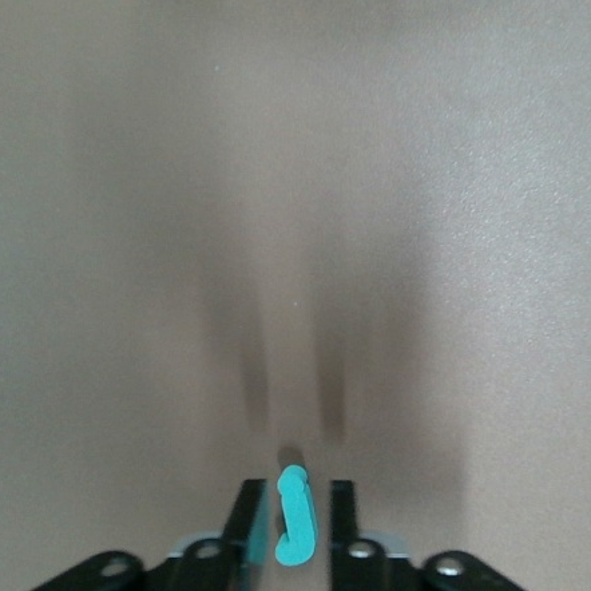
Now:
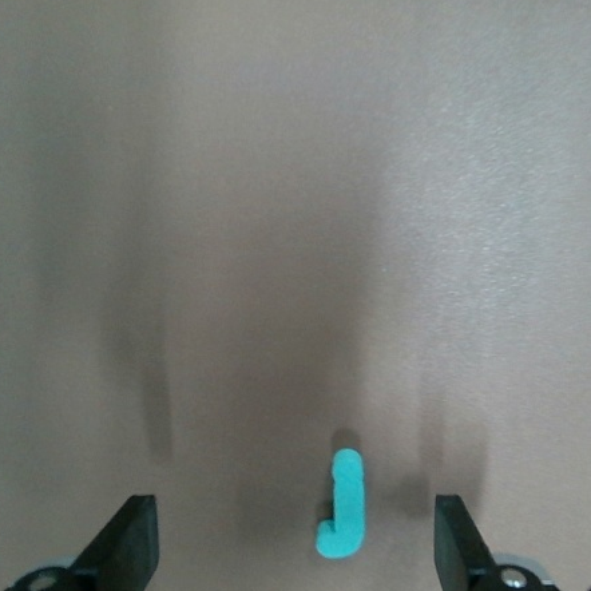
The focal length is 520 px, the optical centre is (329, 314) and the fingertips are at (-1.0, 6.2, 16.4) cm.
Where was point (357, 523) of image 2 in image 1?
[308, 530]
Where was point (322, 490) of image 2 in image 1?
[276, 506]
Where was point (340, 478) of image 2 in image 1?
[286, 492]
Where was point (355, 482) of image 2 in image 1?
[299, 493]
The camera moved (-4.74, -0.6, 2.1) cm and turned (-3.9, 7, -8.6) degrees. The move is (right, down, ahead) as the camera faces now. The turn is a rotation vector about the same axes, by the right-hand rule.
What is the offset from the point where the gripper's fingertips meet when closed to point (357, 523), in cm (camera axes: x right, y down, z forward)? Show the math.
In image 1: (308, 530)
Lens distortion: small
Corrected for the turn = (308, 530) rotated by (3.9, -7, 8.6) degrees = (216, 483)
Disparity in x = 216 - 357 = -141 px
Pixels from centre = 216 - 329 = -113 px
Depth = (focal length × move right - pixels from centre × move ahead) / disparity = (520 × (-4.74) - (-113) × 2.1) / (-141) = (-2464.8 - (-237.3)) / (-141) = -2227.5 / (-141) = 15.8 cm
Right of the camera = (x - centre x) × depth / focal length = (357 - 329) × 15.8 / 520 = 0.9 cm
Down from the camera = (y - centre y) × depth / focal length = (523 - 314) × 15.8 / 520 = 6.4 cm
Offset = (right, down, depth) - fingertips = (0.9, 6.4, 15.8) - (-1.0, 6.2, 16.4) = (1.9, 0.2, -0.6) cm
Between the fingers? yes
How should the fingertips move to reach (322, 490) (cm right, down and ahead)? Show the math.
In image 1: (276, 506)
Lens distortion: small
Corrected for the turn = (276, 506) rotated by (3.9, -7, 8.6) degrees = (187, 456)
Disparity in x = 187 - 322 = -135 px
Pixels from centre = 187 - 329 = -142 px
Depth = (focal length × move right - pixels from centre × move ahead) / disparity = (520 × (-4.74) - (-142) × 2.1) / (-135) = (-2464.8 - (-298.2)) / (-135) = -2166.6 / (-135) = 16.0 cm
Right of the camera = (x - centre x) × depth / focal length = (322 - 329) × 16.0 / 520 = -0.2 cm
Down from the camera = (y - centre y) × depth / focal length = (490 - 314) × 16.0 / 520 = 5.4 cm
Offset = (right, down, depth) - fingertips = (-0.2, 5.4, 16.0) - (-1.0, 6.2, 16.4) = (0.8, -0.8, -0.4) cm
Between the fingers? yes
